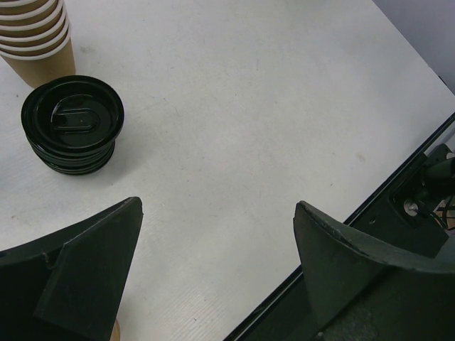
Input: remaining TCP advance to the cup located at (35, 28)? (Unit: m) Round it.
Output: about 0.19 meters
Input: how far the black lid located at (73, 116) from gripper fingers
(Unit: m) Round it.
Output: about 0.23 meters
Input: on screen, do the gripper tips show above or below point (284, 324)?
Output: above
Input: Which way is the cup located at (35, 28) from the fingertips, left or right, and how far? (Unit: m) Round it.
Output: left: 0.18 meters
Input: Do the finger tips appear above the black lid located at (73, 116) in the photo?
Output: no
